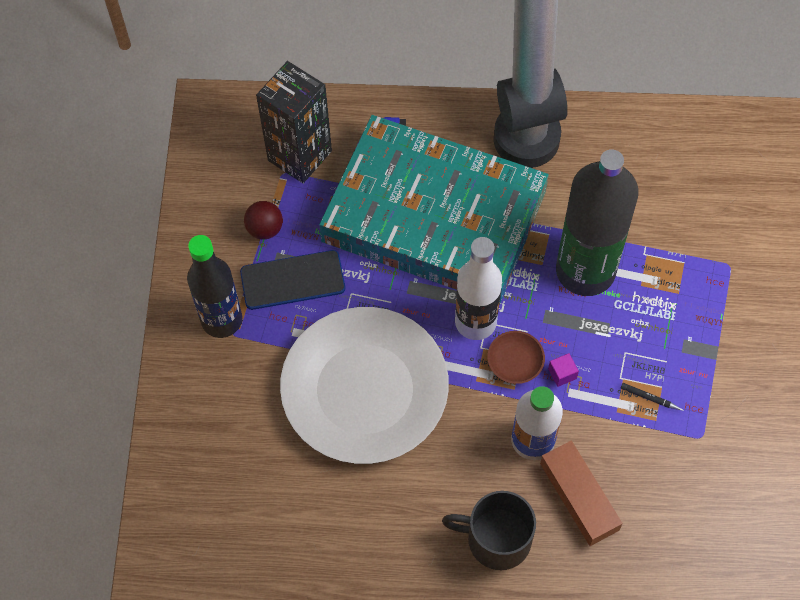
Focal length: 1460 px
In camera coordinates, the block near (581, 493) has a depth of 6.4 feet.
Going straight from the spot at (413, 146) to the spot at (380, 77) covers 4.0 feet.
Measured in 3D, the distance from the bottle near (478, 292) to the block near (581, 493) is 1.0 feet.
